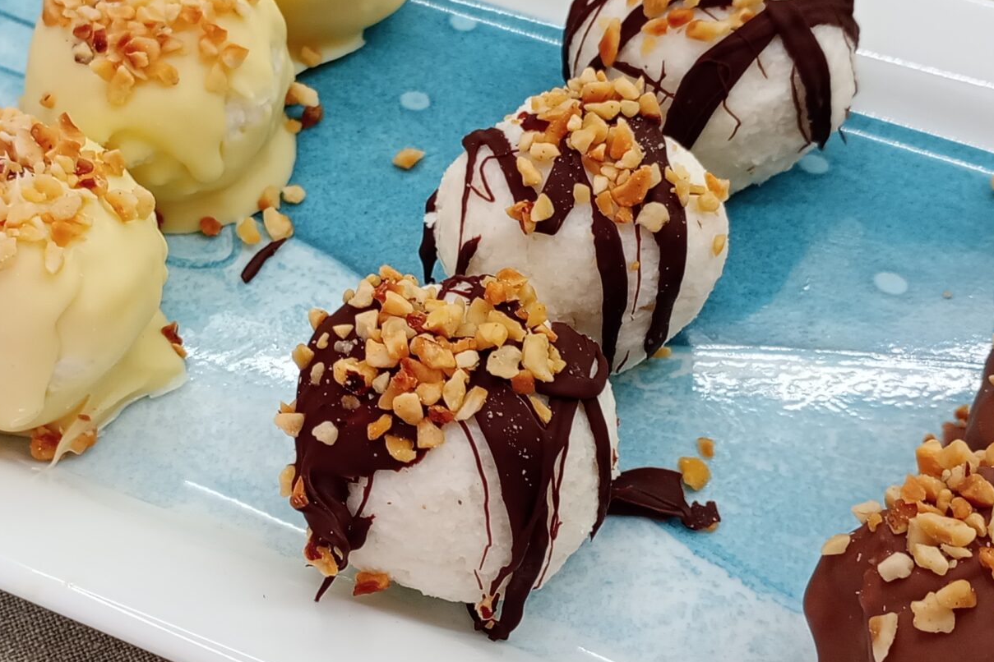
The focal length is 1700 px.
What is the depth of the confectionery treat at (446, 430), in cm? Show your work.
Edges: (499, 271), (499, 638)
Real size ≈ 4.2 cm
Apparent size = 638 - 271 = 367 px
Depth = focal length * real size / apparent size = 1700 * 4.2 / 367 = 19.5 cm
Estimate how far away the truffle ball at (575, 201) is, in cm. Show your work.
Edges: (465, 138), (722, 271)
Real size ≈ 3.5 cm
Apparent size = sqrt((722 - 465)^2 + (271 - 138)^2) = 289 px
Depth = focal length * real size / apparent size = 1700 * 3.5 / 289 = 20.6 cm
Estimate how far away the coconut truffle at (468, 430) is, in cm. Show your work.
Edges: (501, 270), (501, 638)
Real size ≈ 4.2 cm
Apparent size = 638 - 270 = 368 px
Depth = focal length * real size / apparent size = 1700 * 4.2 / 368 = 19.4 cm
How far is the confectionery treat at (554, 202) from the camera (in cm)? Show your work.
Edges: (464, 140), (722, 272)
Real size ≈ 3.5 cm
Apparent size = sqrt((722 - 464)^2 + (272 - 140)^2) = 290 px
Depth = focal length * real size / apparent size = 1700 * 3.5 / 290 = 20.5 cm
